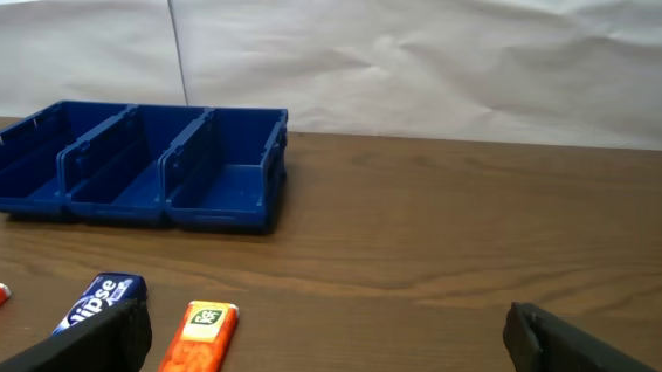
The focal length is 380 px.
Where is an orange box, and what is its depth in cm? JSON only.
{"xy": [194, 357], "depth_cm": 25.4}
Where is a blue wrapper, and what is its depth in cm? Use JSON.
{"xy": [116, 287], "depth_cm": 29.3}
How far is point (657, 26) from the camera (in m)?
0.497
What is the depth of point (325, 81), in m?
0.567
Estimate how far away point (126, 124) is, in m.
0.454
